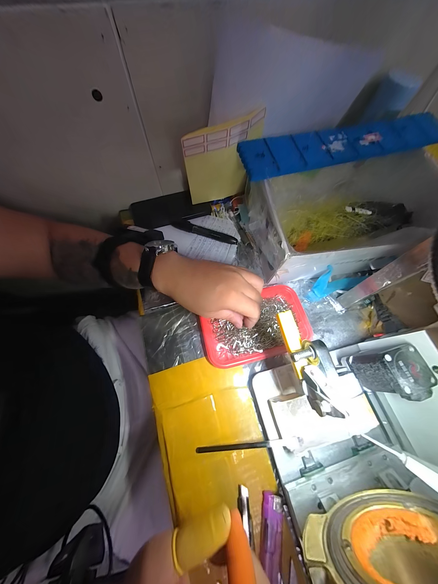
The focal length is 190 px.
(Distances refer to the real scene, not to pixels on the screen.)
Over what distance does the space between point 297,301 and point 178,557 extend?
0.994ft

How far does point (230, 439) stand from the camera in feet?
0.80

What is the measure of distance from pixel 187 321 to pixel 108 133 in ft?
1.22

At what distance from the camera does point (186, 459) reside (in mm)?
235

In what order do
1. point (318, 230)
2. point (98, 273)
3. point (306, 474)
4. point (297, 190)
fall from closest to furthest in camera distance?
point (306, 474), point (98, 273), point (318, 230), point (297, 190)

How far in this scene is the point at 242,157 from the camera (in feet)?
0.92

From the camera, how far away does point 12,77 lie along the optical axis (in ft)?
0.75

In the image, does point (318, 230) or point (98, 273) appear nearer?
point (98, 273)

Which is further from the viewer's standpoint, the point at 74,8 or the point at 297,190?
the point at 297,190

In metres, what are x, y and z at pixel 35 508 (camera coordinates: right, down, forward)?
(-0.277, 0.327, 0.280)

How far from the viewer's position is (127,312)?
49.3 centimetres

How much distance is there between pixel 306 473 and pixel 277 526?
2.54 inches

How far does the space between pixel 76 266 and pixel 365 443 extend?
0.46 metres

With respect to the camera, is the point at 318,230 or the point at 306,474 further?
the point at 318,230

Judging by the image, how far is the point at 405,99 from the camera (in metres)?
0.33

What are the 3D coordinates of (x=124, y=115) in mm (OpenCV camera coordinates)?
(-147, -275, 289)

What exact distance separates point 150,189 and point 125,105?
197 mm

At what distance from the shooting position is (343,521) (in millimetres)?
138

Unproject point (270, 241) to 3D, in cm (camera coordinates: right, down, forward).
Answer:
(7.4, -7.3, 26.7)

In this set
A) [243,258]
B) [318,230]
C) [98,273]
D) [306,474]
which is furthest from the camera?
[243,258]

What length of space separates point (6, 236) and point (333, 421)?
46.2 centimetres

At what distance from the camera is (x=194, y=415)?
25.5cm

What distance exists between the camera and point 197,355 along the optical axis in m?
0.29
